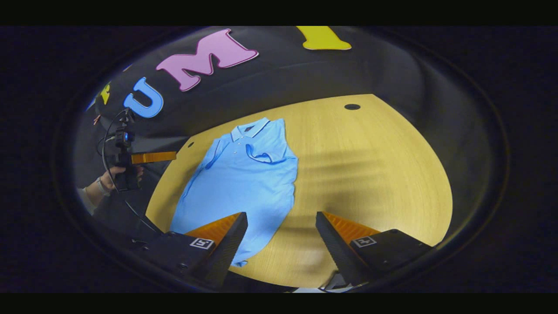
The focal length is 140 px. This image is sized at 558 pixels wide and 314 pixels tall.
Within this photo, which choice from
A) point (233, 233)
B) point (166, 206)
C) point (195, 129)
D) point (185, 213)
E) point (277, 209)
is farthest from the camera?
point (195, 129)

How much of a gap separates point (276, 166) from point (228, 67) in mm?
456

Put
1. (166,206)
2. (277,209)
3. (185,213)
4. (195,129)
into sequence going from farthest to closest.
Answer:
(195,129)
(166,206)
(185,213)
(277,209)

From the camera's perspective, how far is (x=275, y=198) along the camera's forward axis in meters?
0.28

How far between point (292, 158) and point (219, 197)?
0.23 meters

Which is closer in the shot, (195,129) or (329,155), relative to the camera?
(329,155)

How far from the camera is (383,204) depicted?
18.7cm

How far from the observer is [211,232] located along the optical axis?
0.295 ft

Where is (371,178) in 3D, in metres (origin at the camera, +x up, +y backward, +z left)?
(-0.040, -0.233, -0.183)

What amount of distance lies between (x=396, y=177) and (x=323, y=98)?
484mm

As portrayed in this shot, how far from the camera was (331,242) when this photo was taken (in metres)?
0.09

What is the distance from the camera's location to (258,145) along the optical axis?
0.43m

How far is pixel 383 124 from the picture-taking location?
1.030 ft

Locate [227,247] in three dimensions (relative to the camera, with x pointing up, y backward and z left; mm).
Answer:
(-71, -77, 38)

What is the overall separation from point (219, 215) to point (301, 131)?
360 millimetres

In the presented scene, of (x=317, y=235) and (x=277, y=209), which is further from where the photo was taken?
(x=277, y=209)

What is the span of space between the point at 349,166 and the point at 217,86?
0.59 metres

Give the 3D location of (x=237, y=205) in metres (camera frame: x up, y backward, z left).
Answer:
(-0.120, -0.303, 0.100)

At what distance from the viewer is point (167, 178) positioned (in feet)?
1.95

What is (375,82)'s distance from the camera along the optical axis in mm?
395

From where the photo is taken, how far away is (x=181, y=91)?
44.8cm

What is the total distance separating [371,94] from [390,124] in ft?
0.90
